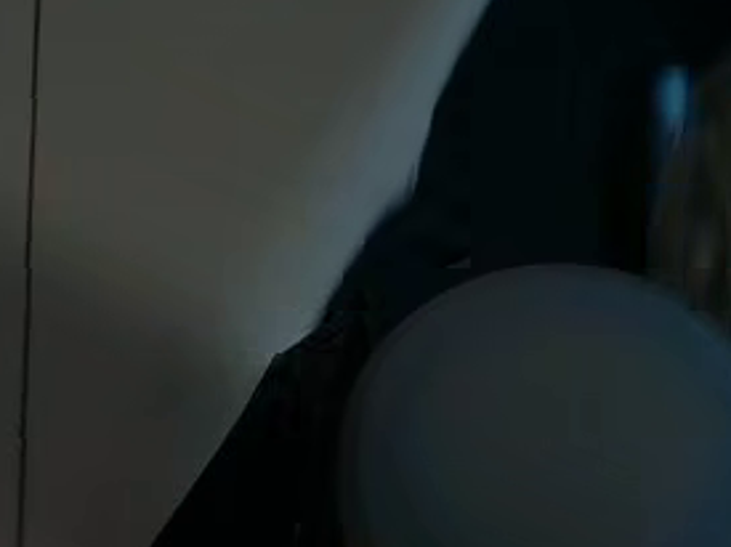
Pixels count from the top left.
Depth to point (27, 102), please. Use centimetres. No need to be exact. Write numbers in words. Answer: sixty-four centimetres
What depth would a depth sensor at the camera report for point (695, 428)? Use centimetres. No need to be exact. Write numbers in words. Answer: eight centimetres
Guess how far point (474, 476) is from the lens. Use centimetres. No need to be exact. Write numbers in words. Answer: eight centimetres
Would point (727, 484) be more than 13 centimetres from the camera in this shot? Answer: no
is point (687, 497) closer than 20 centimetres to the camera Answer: yes
